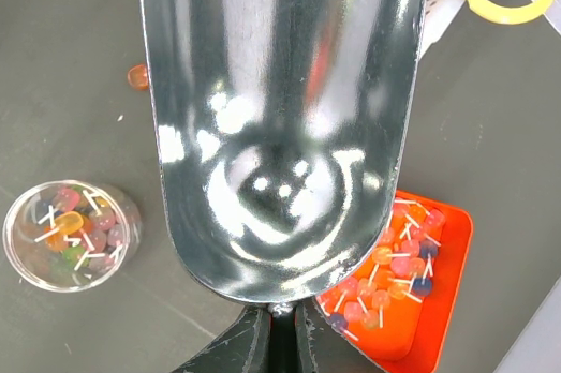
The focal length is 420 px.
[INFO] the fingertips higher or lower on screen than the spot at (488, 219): Lower.
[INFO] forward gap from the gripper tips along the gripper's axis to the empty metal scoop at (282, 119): 16 mm.
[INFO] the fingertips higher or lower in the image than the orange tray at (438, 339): Higher.
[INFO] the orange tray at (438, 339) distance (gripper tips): 342 mm.
